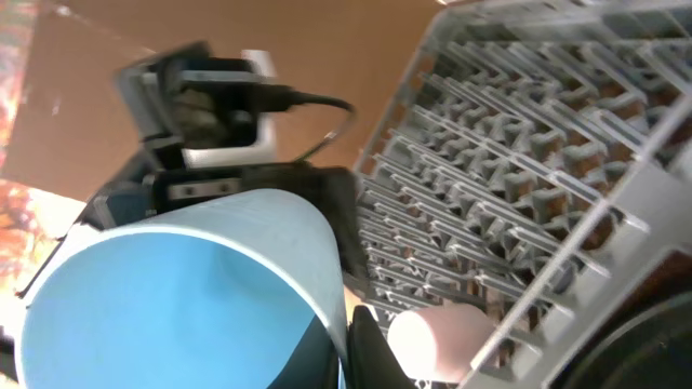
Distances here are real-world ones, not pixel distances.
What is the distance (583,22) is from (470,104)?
19.7 centimetres

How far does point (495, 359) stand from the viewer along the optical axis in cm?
27.9

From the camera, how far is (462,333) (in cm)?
31.5

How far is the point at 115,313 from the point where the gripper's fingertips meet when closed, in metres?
0.069

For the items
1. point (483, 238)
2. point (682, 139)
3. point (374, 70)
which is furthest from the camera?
point (374, 70)

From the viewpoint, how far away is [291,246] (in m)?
0.090

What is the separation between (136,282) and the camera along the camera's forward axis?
11.1cm

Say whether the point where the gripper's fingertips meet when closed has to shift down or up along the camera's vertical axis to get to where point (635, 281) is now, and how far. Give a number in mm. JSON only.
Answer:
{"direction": "down", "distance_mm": 29}

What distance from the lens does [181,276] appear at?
0.129m

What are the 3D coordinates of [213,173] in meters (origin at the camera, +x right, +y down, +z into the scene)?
(-0.079, -0.012, 0.214)

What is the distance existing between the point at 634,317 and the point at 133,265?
1.081 feet

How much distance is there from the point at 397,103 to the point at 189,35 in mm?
475

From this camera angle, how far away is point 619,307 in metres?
0.260

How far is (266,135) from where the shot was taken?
0.209m

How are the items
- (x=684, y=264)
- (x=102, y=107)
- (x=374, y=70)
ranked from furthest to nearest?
(x=374, y=70)
(x=102, y=107)
(x=684, y=264)

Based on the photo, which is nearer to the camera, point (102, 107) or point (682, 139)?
point (682, 139)

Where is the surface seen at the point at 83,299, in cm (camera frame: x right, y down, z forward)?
(-6.9, 2.8, 9.2)

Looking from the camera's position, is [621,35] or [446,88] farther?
[446,88]

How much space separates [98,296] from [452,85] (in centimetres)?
60.6

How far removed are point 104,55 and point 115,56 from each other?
0.80 inches

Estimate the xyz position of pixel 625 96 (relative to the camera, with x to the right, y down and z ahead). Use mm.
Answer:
(270, -93, 332)

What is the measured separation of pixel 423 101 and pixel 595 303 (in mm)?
472

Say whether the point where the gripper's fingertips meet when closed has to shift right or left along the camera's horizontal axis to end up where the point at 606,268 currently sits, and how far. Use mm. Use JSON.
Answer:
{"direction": "right", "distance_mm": 188}

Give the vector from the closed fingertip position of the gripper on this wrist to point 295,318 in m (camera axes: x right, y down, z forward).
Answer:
(-0.019, 0.017, 0.051)

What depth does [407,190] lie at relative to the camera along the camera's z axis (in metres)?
0.593

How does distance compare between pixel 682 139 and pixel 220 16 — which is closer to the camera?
pixel 682 139

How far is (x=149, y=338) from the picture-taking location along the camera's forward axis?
0.380ft
